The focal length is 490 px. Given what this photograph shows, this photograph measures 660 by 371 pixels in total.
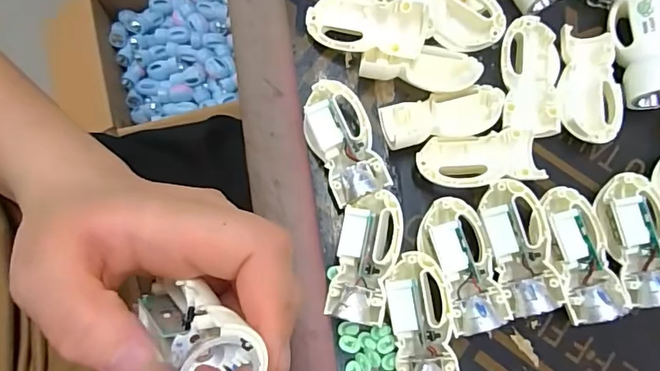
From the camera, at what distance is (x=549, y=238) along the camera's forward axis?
24.3cm

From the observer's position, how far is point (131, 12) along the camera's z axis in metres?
0.959

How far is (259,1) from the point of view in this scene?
0.281 metres

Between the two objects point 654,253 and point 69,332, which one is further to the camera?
point 654,253

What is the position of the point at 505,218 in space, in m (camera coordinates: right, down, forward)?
(0.087, 0.017, 0.243)

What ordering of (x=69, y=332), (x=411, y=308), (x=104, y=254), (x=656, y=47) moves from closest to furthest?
(x=69, y=332)
(x=104, y=254)
(x=411, y=308)
(x=656, y=47)

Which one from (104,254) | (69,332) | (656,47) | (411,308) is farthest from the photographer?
(656,47)

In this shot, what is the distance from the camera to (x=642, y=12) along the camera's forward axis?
26.3cm

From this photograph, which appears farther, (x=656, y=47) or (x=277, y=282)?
(x=656, y=47)

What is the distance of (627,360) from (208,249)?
0.748ft

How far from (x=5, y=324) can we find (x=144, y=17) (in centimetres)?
80.1

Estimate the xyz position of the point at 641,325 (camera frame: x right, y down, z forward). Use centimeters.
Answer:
(16.3, 7.3, 25.6)

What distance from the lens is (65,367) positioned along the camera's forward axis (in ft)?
0.935

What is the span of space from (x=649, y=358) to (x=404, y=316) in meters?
0.133

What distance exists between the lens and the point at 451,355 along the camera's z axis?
0.233 m

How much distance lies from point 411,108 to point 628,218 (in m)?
0.123

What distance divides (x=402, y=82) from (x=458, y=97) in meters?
0.032

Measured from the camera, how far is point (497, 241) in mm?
244

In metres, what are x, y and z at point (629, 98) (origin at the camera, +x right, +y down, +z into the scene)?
(0.165, -0.048, 0.270)

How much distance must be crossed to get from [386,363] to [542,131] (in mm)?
150

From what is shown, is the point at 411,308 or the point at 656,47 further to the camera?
the point at 656,47

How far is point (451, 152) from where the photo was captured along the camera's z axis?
271mm

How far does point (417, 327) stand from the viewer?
0.232 metres
